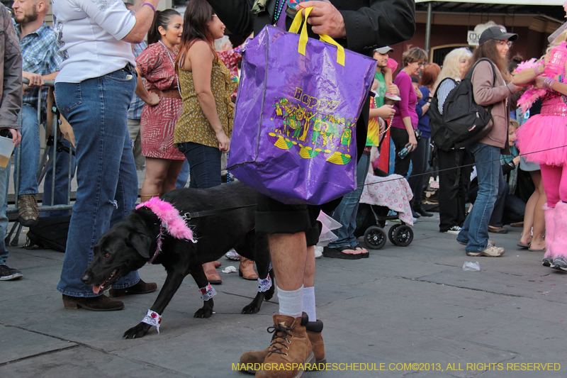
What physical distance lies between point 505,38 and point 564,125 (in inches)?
43.0

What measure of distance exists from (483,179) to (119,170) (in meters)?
3.64

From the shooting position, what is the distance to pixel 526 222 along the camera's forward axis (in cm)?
632

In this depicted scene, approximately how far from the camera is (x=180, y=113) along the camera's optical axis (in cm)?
480

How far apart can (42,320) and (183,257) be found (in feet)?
2.85

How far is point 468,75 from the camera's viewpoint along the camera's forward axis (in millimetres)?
5867

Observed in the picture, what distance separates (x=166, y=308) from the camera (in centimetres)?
356

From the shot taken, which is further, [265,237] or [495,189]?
[495,189]

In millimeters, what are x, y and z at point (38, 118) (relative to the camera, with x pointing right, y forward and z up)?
(-2305, 5336, 661)

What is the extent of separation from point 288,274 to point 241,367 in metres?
0.48

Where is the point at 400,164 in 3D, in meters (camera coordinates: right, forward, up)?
(1.68, 8.19, 0.35)

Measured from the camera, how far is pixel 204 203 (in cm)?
346

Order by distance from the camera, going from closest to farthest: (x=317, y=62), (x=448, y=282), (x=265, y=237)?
(x=317, y=62) → (x=265, y=237) → (x=448, y=282)

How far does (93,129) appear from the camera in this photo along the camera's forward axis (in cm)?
332

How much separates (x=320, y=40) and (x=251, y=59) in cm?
30

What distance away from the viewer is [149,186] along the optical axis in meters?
4.70

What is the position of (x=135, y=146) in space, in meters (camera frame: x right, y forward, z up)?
(-1.87, 7.13, 0.53)

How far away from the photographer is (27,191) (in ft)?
16.7

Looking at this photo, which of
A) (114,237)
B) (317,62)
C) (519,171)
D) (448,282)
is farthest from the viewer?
(519,171)

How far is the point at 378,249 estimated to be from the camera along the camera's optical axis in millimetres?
6000

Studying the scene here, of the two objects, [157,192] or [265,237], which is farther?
[157,192]

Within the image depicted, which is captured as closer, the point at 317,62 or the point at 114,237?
the point at 317,62

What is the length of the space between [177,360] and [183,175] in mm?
3822
